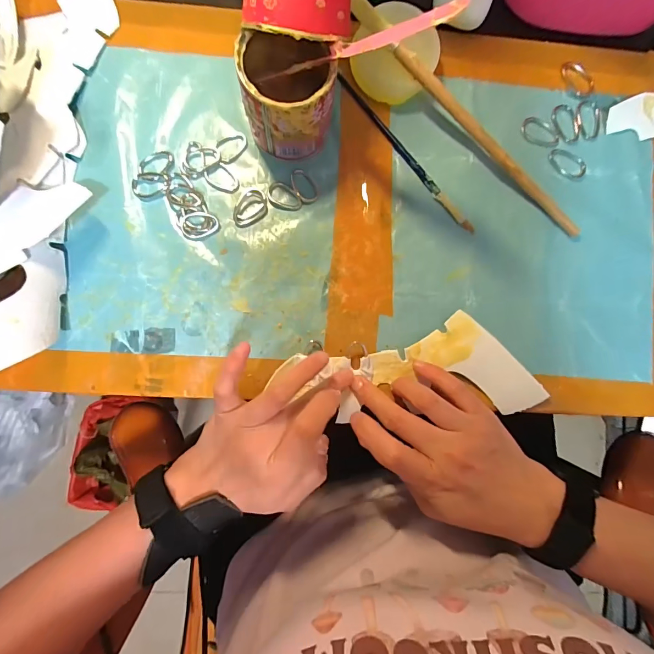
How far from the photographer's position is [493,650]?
7.37 inches

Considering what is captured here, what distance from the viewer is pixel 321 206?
0.986ft

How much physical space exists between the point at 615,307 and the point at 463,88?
8.93 inches

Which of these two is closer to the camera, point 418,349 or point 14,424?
point 418,349

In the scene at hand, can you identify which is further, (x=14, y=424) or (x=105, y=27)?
(x=14, y=424)

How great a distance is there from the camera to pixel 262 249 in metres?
0.296

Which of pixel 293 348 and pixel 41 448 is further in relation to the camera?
pixel 41 448

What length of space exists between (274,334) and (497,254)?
19.7cm

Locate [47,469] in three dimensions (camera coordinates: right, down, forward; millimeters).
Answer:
(-754, 384, 1005)

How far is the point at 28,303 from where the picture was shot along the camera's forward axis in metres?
0.252

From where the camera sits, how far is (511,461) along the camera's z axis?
25.9cm

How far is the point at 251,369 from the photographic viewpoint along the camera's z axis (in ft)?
0.970

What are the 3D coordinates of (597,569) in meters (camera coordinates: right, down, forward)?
(0.178, 0.159, 0.244)

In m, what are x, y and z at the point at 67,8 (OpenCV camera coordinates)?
(-0.195, -0.240, 0.280)

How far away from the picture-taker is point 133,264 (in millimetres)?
290

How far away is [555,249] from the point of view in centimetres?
31.5

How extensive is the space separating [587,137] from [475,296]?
0.569ft

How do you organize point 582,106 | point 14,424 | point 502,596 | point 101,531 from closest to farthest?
point 502,596 → point 101,531 → point 582,106 → point 14,424

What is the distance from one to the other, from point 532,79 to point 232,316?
32.2 centimetres

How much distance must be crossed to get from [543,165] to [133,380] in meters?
0.383

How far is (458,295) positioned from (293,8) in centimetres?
22.2

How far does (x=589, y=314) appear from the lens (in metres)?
0.313

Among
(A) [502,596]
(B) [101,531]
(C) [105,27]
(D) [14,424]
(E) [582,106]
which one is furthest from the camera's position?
(D) [14,424]
